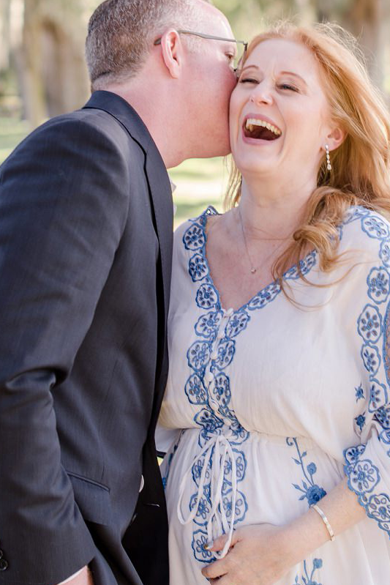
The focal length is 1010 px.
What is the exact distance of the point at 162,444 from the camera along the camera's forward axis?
10.3 ft

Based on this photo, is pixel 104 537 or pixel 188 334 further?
pixel 188 334

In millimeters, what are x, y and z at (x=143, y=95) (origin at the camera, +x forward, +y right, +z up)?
(2619, -137, 517)

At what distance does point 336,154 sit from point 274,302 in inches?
25.5

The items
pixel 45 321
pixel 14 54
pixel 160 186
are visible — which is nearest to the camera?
pixel 45 321

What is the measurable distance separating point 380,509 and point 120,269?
3.10 feet

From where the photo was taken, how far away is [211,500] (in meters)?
2.81

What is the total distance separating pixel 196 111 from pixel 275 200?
416 millimetres

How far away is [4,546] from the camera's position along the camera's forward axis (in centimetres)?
213

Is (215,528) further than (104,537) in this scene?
Yes

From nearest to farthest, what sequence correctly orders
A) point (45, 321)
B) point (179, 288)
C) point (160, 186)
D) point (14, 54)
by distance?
1. point (45, 321)
2. point (160, 186)
3. point (179, 288)
4. point (14, 54)

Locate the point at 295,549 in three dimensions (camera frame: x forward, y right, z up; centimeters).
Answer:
(264, 26, -66)

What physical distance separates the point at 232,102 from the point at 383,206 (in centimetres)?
59

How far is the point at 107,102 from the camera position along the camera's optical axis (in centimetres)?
250

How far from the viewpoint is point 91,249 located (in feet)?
7.04

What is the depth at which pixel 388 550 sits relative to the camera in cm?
275

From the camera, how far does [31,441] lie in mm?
2065

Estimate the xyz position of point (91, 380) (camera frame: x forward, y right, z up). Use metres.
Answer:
(2.32, -0.24, -0.20)

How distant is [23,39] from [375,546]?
21.8 metres

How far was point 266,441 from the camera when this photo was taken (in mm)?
2778

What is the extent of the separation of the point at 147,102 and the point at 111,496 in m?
1.00

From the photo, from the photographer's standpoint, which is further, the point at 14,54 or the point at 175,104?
the point at 14,54

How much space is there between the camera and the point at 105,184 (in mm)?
2189
